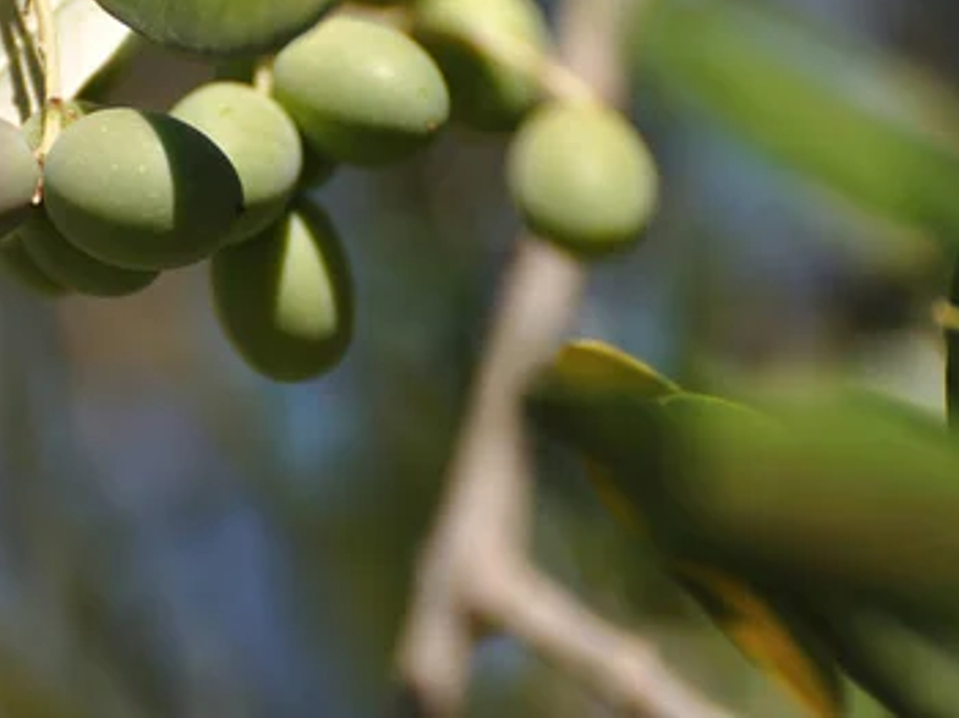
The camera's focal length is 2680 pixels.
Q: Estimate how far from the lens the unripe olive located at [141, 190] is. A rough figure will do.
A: 22cm
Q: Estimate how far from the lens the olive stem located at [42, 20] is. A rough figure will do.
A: 23cm
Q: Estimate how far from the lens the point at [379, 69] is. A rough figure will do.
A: 24cm
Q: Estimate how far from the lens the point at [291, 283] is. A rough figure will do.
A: 25cm
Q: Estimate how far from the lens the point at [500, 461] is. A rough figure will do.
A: 33cm
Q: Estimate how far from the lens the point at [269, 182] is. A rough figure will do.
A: 24cm
